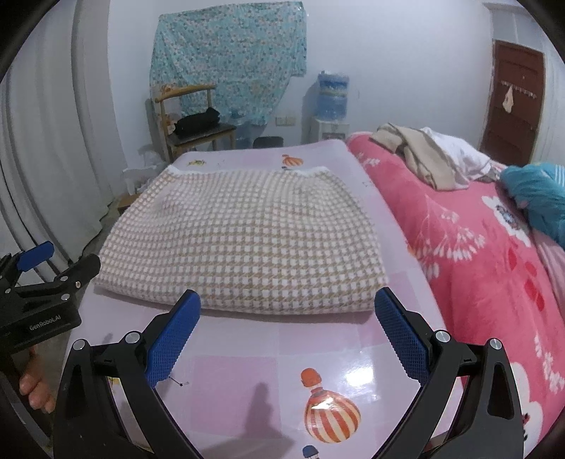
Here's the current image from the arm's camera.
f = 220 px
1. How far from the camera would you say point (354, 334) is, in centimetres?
23.7 centimetres.
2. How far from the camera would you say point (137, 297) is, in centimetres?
25.0 centimetres.
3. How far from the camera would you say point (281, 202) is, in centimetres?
33.1 centimetres.
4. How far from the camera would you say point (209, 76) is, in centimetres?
140.6 centimetres.
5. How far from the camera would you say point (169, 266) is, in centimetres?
26.5 centimetres.
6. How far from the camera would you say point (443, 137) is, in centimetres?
58.2 centimetres.
